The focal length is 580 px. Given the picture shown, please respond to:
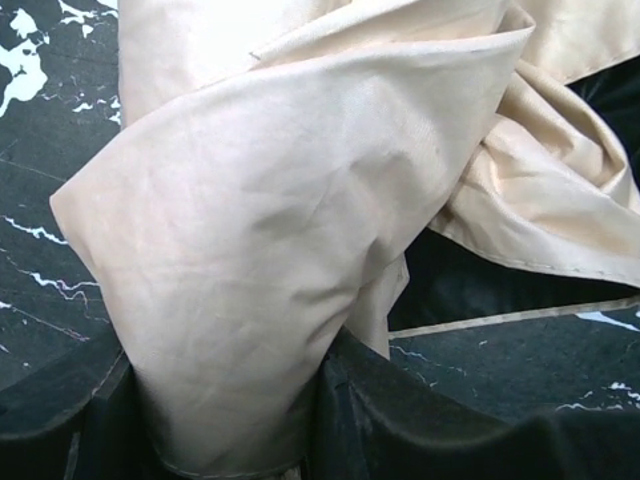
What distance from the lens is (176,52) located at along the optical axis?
88 mm

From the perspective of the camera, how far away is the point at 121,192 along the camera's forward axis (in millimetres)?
91

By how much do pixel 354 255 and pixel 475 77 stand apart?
3.7 cm

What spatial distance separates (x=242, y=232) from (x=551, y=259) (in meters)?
0.061

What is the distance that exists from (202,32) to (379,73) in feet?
0.092

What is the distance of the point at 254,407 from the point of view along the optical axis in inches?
3.81

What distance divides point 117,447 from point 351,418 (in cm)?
3.4

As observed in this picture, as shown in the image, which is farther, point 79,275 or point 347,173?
point 79,275

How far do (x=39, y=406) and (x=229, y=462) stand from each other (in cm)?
3.8

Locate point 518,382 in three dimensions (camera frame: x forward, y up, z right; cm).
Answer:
(15.7, -3.7, 5.0)

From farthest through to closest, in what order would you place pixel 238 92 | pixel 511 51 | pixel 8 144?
pixel 8 144, pixel 511 51, pixel 238 92

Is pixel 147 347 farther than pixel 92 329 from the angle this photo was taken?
No

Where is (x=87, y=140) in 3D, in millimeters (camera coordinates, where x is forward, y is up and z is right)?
(150, 27, -64)

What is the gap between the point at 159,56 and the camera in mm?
90

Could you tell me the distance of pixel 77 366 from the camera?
0.304 ft

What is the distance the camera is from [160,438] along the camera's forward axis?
0.097 metres

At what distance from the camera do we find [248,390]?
9.5cm

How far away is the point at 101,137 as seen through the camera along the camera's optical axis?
150 mm

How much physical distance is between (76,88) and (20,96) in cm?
1.7

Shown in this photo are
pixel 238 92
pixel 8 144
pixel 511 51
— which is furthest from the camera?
pixel 8 144

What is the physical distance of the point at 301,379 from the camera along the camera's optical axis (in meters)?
0.100

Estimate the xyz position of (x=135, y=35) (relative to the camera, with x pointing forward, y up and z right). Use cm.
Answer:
(9.1, 3.4, -3.0)

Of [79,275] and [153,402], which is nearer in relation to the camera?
[153,402]
